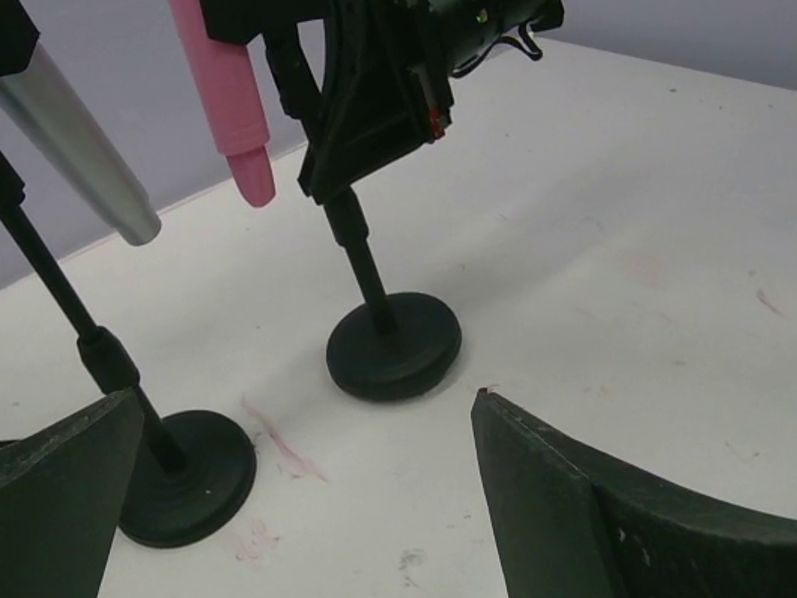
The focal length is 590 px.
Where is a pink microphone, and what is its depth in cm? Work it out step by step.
Location: (221, 66)
Edges: (199, 89), (253, 72)
Apparent span = sqrt((253 - 199)**2 + (89 - 72)**2) = 57 px
Real span ~ 3.1 cm
Distance = focal length * real span / apparent span = 590 * 3.1 / 57 = 32.1 cm
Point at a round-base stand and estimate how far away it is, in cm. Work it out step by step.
Location: (173, 510)
Edges: (173, 548), (210, 411)
Apparent span = sqrt((210 - 173)**2 + (548 - 411)**2) = 142 px
Real span ~ 10.5 cm
Distance = focal length * real span / apparent span = 590 * 10.5 / 142 = 43.6 cm
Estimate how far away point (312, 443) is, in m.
0.436
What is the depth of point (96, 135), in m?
0.304
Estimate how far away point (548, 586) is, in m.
0.100
